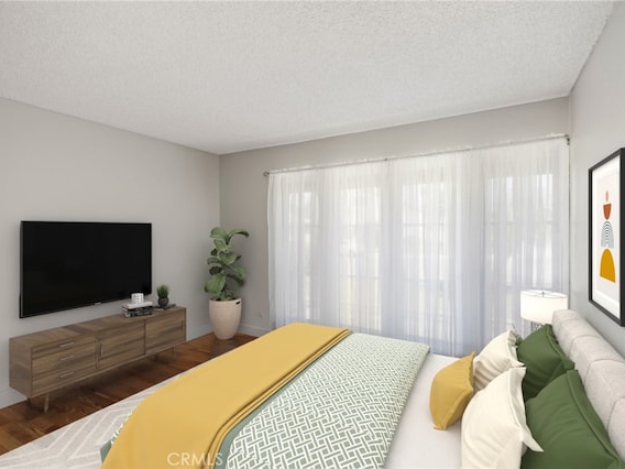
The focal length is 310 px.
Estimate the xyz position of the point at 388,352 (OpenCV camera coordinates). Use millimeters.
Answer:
(562, 862, 2254)

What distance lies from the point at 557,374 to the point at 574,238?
1564 mm

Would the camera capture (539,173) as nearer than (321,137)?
Yes

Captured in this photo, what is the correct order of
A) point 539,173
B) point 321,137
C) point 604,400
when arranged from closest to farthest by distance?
point 604,400
point 539,173
point 321,137

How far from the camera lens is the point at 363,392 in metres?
1.71

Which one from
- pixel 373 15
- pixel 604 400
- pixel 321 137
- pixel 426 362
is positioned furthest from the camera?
pixel 321 137

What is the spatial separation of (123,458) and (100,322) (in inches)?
83.7

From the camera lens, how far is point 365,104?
2.95 metres

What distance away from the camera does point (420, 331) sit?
3.41m

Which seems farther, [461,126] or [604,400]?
[461,126]

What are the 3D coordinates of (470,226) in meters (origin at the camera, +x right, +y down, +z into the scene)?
(1.61, -0.08, 3.12)

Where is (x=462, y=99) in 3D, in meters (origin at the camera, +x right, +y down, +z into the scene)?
(1.39, -1.25, 2.84)

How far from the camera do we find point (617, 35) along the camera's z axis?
61.7 inches

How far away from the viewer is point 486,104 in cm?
293

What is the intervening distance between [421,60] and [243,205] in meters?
3.26

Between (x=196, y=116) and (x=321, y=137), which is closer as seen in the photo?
(x=196, y=116)

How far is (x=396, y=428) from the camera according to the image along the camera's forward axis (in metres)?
1.56

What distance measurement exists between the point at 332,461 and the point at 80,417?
96.6 inches

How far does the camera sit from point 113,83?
8.40 feet

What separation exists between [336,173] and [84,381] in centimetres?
354

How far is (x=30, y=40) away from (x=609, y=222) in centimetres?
354

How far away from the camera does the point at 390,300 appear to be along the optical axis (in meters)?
3.58

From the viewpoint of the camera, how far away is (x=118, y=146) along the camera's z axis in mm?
3691
